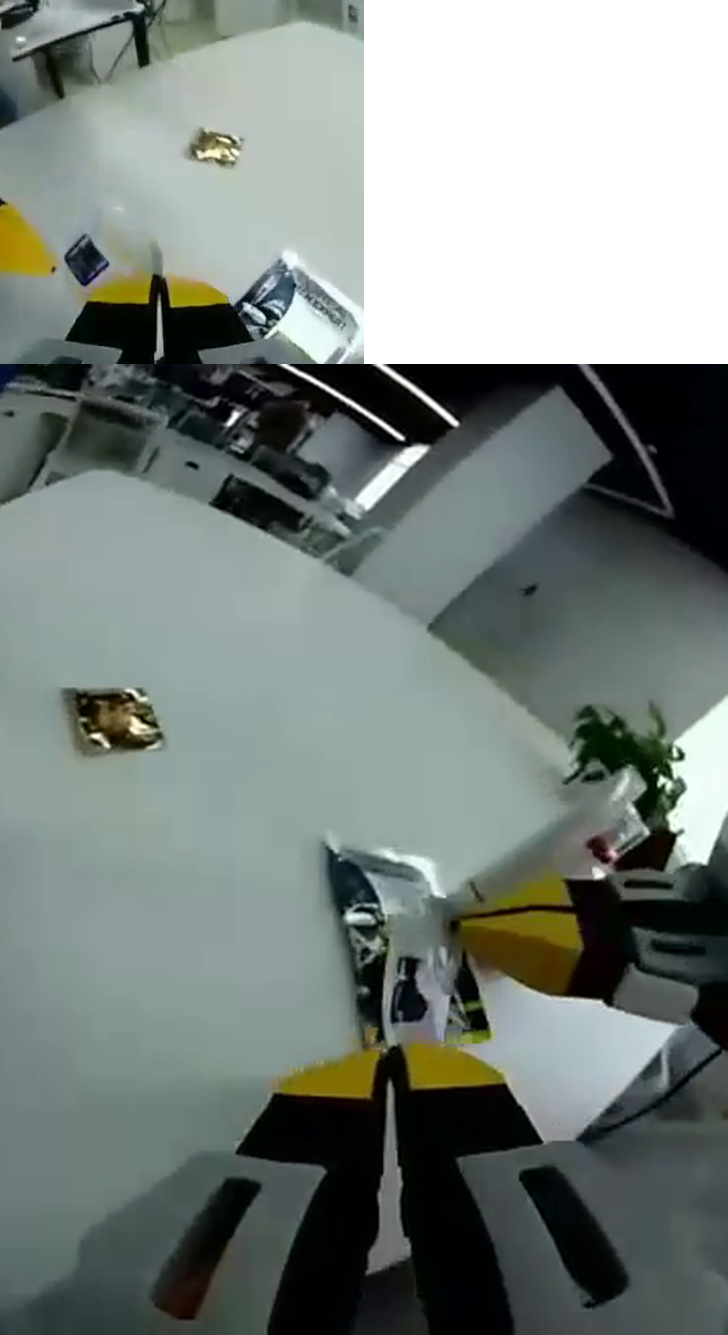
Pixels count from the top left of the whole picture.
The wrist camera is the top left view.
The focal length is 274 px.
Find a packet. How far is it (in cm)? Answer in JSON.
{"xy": [305, 306], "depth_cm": 17.6}
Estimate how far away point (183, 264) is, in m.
0.227
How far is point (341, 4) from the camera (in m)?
1.263
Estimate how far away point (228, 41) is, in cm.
66.5
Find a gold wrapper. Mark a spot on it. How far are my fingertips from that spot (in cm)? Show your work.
Where the fingertips would meet: pixel (183, 267), depth ~ 12.8 cm
Gold wrapper: pixel (214, 147), depth ~ 34.3 cm
Ahead = object depth - fingertip depth = 34.3 - 12.8 = 21.5 cm
Right of the fingertips ~ 5.6 cm
Down from the fingertips ~ -6.6 cm
Total distance = sqrt(ahead**2 + right**2 + down**2) = sqrt(21.5**2 + 5.6**2 + (-6.6)**2) = 23.2 cm
